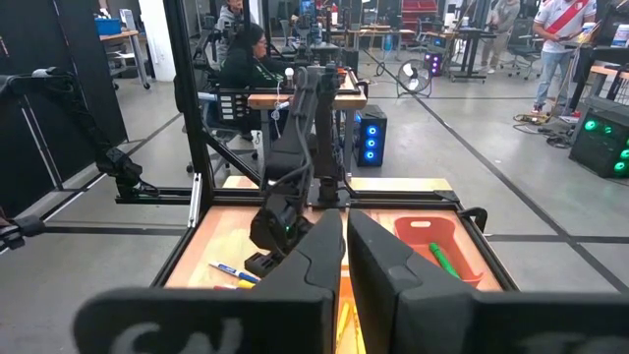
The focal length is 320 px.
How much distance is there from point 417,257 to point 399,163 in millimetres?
2876

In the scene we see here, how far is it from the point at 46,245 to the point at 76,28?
1.780m

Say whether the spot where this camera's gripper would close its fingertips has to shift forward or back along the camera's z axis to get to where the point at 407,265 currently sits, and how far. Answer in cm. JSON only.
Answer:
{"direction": "back", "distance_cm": 4.2}

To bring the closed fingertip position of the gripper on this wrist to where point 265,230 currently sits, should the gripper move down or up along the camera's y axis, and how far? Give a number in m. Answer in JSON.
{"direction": "down", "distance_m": 0.066}

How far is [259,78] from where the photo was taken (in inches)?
84.01

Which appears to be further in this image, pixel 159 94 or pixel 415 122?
pixel 159 94

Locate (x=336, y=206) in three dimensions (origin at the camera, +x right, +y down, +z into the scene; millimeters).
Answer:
(64, 82, 883)

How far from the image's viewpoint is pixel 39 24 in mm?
2283

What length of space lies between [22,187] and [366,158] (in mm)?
2618

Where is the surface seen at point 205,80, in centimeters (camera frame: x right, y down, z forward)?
(-70.6, -63.6, 209.4)

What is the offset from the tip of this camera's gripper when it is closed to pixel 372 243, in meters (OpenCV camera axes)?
(0.004, -0.002, -0.029)

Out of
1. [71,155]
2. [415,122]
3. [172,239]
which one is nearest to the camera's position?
[172,239]

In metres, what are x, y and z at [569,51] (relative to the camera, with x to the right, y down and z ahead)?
(2.728, -1.336, 3.371)

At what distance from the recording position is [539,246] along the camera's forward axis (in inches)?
74.81

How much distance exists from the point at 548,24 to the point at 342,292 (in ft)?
13.189

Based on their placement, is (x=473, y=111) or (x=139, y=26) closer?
(x=473, y=111)

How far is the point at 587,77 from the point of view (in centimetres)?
331.5

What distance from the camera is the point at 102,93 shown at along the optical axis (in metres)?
2.970

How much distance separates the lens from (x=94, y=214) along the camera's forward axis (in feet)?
7.547

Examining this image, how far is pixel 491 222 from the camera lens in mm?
2091

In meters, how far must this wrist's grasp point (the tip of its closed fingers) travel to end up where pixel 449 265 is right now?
0.669

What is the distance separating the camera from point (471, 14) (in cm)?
485.5

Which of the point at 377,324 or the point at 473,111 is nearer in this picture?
the point at 377,324

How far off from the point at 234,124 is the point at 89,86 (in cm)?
162.7

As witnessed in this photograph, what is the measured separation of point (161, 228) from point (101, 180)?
107.3 centimetres

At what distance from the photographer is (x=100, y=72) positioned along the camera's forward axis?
2.922 meters

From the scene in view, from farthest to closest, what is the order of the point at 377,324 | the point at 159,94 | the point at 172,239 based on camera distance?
the point at 159,94 > the point at 172,239 > the point at 377,324
